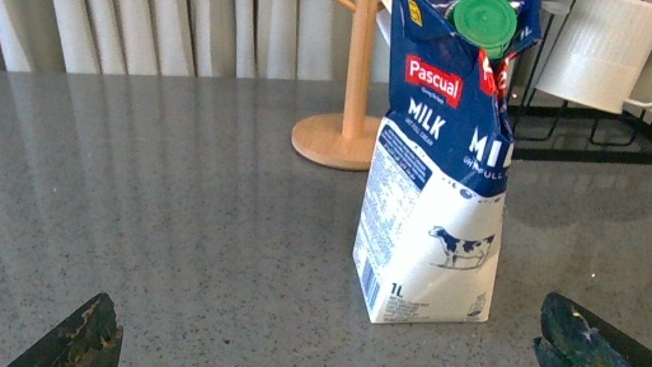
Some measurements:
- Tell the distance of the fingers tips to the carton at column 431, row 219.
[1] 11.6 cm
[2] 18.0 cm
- [2]
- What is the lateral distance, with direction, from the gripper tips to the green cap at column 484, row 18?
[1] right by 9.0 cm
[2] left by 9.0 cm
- [1]
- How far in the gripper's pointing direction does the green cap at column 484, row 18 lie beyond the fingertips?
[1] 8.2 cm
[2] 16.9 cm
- [2]
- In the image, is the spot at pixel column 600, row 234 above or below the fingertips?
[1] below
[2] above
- [2]
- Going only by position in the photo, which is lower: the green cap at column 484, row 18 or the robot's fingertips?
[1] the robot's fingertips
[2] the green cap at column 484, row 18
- [1]
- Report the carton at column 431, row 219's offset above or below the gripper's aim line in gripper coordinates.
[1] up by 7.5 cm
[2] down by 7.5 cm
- [2]
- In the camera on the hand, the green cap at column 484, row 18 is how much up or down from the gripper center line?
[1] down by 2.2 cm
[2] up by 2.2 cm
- [2]
